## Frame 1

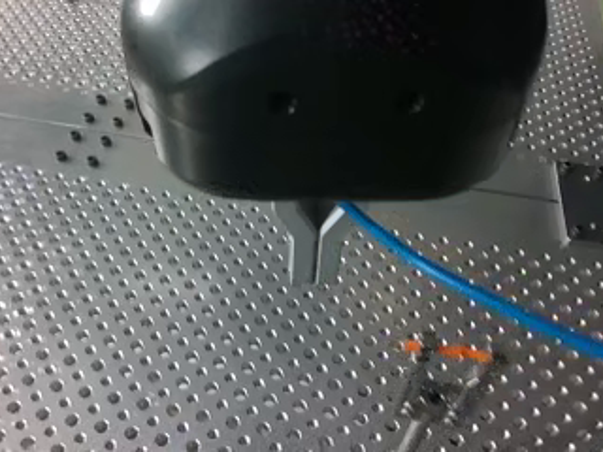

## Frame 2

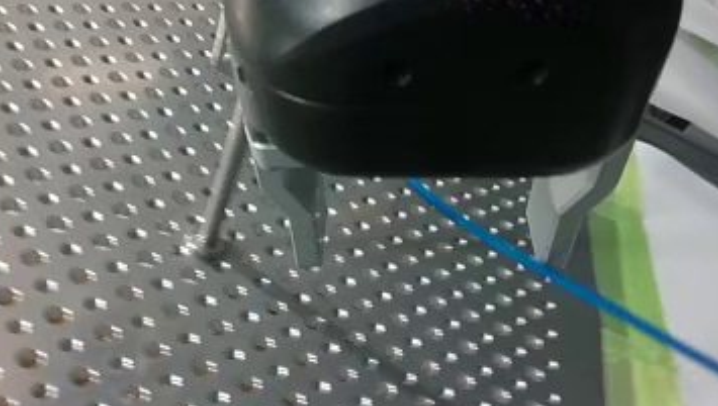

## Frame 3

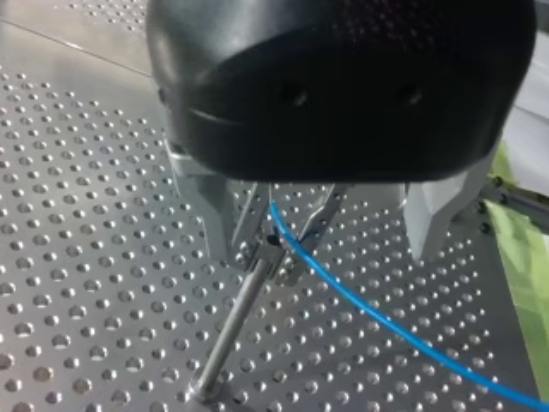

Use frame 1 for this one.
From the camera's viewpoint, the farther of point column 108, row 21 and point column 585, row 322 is point column 108, row 21.
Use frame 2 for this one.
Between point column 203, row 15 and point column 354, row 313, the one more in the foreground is point column 354, row 313.
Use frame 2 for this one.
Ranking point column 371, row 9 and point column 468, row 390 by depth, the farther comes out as point column 468, row 390.
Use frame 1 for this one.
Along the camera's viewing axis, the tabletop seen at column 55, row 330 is 40.4 centimeters out.
